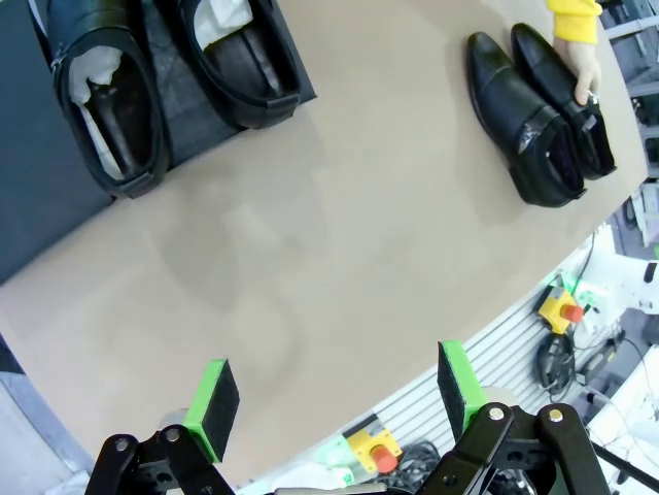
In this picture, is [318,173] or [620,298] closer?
[318,173]

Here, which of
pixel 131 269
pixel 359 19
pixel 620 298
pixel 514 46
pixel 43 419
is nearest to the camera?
pixel 131 269

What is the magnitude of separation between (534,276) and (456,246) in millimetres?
176

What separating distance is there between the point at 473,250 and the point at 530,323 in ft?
1.226

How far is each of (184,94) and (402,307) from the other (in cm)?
36.0

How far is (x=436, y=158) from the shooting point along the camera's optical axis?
46.8cm

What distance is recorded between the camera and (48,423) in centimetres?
113.1

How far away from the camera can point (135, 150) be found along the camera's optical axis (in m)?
0.269

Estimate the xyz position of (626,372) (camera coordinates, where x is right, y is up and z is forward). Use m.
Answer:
(2.196, -0.887, 2.066)

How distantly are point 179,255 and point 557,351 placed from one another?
0.819 m

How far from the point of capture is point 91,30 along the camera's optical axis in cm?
18.0

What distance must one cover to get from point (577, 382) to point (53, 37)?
118.9 centimetres

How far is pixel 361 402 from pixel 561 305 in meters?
0.500

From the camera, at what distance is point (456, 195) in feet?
1.588

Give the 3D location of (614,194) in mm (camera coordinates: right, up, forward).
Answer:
(574, 121, 601)

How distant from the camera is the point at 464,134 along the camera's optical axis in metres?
0.477

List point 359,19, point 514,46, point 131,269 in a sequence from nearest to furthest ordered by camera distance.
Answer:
point 131,269 → point 359,19 → point 514,46

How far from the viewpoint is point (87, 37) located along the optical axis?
0.588 ft

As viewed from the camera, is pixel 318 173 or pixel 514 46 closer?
pixel 318 173

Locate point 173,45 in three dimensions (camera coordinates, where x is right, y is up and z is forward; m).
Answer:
(-0.146, 0.190, 0.284)

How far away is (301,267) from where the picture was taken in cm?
43.4

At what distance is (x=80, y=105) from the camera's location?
0.242 m

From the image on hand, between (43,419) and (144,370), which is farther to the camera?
(43,419)
